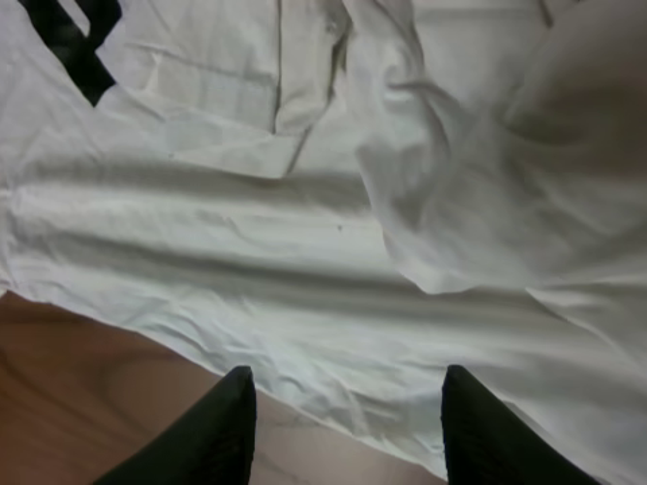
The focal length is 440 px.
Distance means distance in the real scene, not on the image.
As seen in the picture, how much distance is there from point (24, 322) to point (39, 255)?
0.174 ft

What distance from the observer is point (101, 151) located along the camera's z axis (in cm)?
25.3

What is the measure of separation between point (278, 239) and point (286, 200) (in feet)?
0.069

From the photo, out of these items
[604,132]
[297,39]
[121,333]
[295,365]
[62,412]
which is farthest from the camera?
[62,412]

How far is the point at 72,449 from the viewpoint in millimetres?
307

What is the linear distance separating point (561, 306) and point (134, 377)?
9.76 inches

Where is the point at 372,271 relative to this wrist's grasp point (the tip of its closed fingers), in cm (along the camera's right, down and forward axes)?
(2.0, -2.0, 12.3)

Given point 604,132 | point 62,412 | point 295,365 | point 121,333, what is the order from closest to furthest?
point 604,132 → point 295,365 → point 121,333 → point 62,412

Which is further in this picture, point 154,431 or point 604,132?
point 154,431

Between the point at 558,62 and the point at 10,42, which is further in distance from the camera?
the point at 10,42

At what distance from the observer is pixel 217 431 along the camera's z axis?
6.9 centimetres

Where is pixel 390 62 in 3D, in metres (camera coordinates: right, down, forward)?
(0.030, -0.081, 0.194)

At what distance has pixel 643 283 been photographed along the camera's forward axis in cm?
18.4

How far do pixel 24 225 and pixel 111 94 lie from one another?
4.04 inches

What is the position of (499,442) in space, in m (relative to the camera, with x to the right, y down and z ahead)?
(0.025, 0.029, 0.061)

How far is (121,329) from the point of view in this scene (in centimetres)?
27.3

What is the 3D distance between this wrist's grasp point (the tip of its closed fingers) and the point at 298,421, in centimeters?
16.7

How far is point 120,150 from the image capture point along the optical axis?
24.9 centimetres

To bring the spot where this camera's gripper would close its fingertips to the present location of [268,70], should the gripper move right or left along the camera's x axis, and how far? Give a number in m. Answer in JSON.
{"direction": "left", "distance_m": 0.031}

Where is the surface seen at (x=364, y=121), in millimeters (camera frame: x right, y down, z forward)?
(19, -56, 201)

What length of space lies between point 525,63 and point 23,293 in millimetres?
318

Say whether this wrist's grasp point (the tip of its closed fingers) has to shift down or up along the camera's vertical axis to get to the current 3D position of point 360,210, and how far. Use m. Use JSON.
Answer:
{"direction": "up", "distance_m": 0.050}

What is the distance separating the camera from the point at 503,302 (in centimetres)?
20.1

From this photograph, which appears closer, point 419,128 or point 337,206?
point 419,128

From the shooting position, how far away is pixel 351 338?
22.7cm

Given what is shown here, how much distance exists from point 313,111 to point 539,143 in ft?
0.333

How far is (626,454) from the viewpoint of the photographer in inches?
7.74
